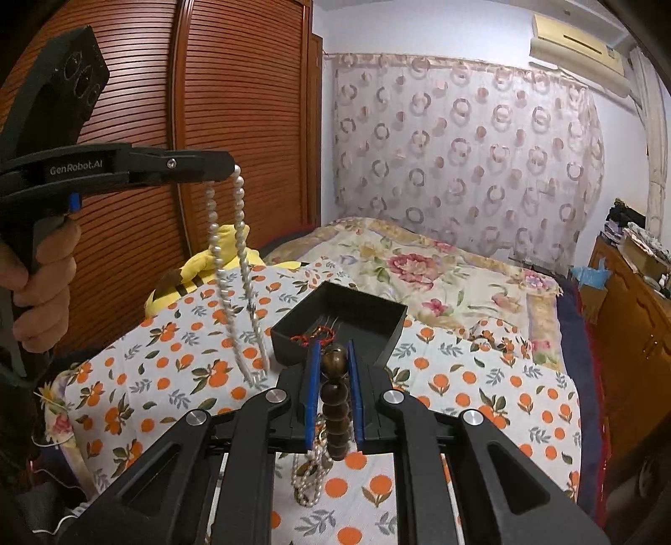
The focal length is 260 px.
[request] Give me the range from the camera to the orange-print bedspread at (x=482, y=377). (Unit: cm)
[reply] About 28.9cm.
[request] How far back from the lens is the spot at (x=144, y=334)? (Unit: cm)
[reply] It's 34.4cm away.
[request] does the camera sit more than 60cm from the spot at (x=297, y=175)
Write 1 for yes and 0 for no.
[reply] 1
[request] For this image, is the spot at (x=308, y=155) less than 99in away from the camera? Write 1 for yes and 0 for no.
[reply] 1
